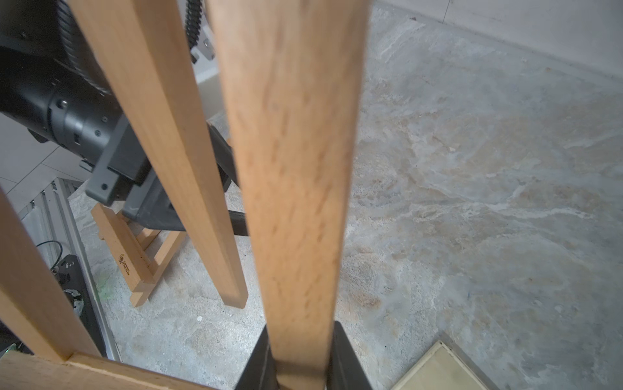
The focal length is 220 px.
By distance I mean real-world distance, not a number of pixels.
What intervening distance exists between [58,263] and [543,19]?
0.87 m

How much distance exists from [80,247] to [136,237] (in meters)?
0.14

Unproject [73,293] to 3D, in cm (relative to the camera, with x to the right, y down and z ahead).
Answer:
(-39.0, 14.0, 37.0)

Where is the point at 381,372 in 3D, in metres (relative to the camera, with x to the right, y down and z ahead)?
(0.087, 0.171, 0.240)

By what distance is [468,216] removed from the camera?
0.27 meters

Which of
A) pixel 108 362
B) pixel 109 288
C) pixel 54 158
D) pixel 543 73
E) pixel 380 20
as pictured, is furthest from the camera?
pixel 54 158

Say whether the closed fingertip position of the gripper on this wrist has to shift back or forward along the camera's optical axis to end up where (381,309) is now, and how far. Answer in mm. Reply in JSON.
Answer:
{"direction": "forward", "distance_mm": 165}

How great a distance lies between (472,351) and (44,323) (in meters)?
0.34

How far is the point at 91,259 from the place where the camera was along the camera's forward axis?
0.41 metres

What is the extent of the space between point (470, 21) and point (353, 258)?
42.5 cm

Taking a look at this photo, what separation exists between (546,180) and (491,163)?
5.7 cm

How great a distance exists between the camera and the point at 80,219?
0.46 meters

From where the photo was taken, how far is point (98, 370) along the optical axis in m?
0.12

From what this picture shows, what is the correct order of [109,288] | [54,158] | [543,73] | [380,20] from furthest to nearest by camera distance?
[54,158]
[380,20]
[109,288]
[543,73]

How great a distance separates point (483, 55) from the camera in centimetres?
34.0

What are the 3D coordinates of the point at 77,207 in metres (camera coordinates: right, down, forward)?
(-0.489, 0.005, 0.474)

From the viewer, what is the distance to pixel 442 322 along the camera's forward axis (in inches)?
9.49

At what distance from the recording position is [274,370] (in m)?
0.07

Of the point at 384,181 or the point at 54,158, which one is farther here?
the point at 54,158

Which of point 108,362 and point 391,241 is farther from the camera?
point 391,241

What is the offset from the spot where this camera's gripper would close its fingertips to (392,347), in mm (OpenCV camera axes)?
(100, 99, 150)

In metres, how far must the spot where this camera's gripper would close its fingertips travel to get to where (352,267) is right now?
0.20

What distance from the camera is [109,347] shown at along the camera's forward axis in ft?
1.11

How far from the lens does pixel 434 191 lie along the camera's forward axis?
290mm

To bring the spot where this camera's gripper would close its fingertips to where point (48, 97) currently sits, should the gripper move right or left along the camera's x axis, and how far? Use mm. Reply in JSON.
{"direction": "left", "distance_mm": 170}

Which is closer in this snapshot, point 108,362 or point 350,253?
point 108,362

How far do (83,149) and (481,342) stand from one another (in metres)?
0.39
